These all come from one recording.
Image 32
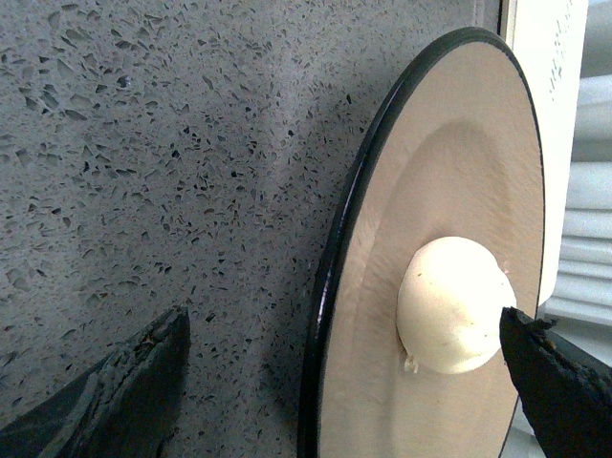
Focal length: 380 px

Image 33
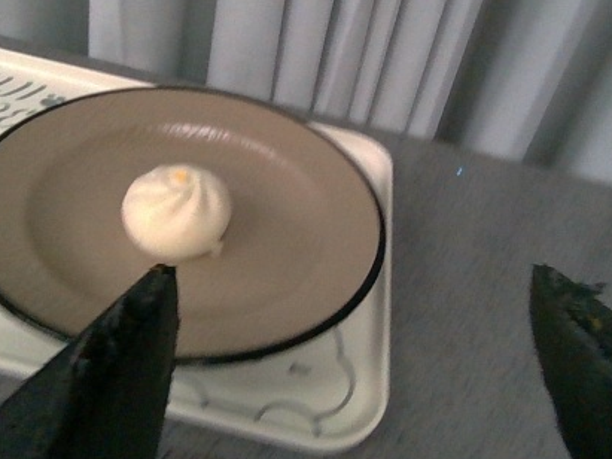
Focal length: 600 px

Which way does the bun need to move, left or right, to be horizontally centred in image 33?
right
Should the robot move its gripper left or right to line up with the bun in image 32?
right
